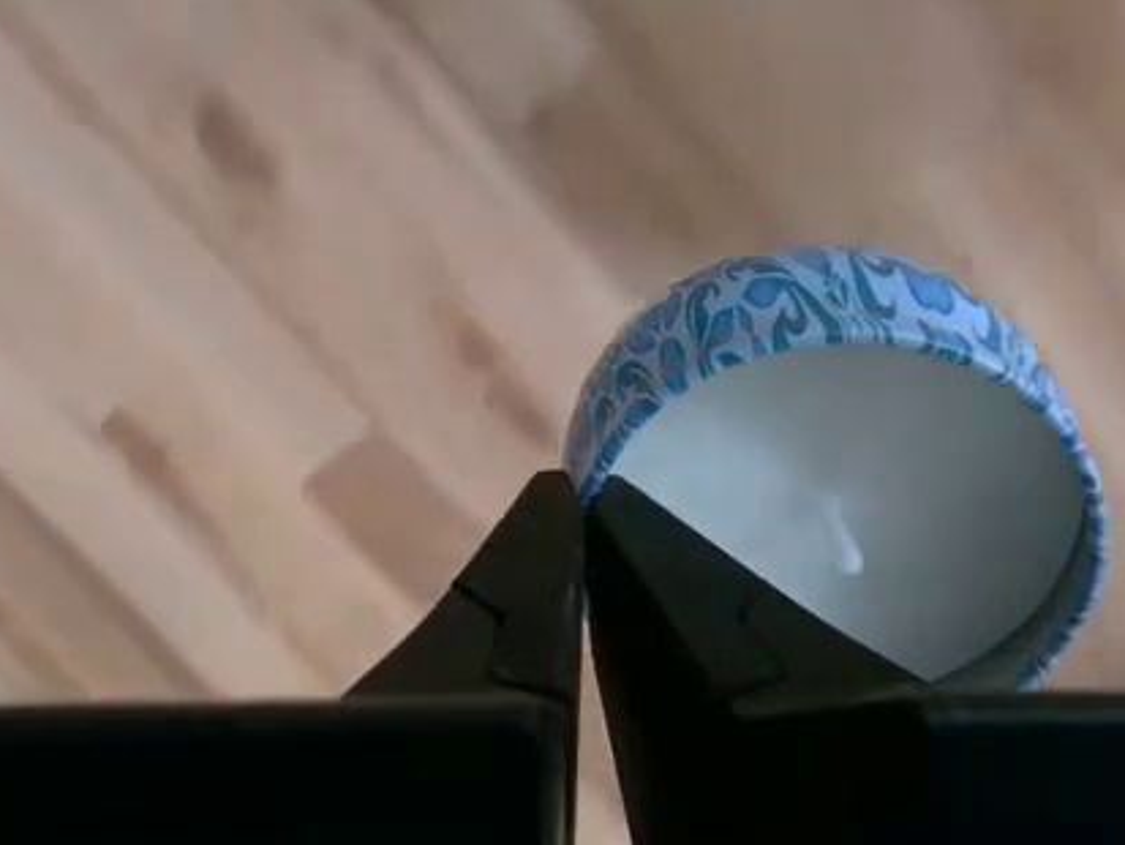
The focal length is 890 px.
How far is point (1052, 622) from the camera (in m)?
0.109
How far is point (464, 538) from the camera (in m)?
0.317
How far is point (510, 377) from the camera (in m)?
0.299
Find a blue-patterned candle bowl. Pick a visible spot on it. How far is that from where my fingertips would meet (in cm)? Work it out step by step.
Where the fingertips would meet: at (597, 507), depth ≈ 10.9 cm
Blue-patterned candle bowl: at (824, 404), depth ≈ 10.4 cm
Ahead = object depth - fingertip depth = 10.4 - 10.9 = -0.5 cm
Right of the fingertips ≈ 2.6 cm
Down from the fingertips ≈ -1.3 cm
Straight-line distance = √(ahead² + right² + down²) = √((-0.5)² + 2.6² + (-1.3)²) = 2.9 cm
